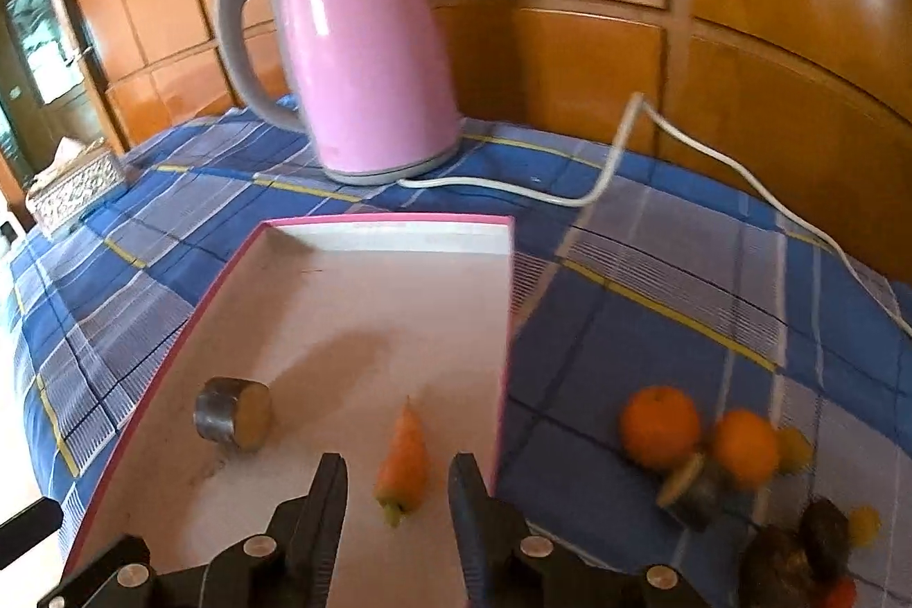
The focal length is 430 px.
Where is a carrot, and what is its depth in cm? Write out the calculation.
Location: (402, 463)
Endpoints: (387, 457), (430, 472)
Apparent size = √((430 − 387)² + (472 − 457)²) = 46 px
Physical size ≈ 2.1 cm
Depth = focal length × physical size / apparent size = 430 × 2.1 / 46 = 19.6 cm
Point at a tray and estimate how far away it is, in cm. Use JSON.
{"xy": [393, 229], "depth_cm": 28.3}
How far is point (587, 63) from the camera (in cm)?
32.9
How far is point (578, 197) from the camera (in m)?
0.314
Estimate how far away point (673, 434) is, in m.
0.154
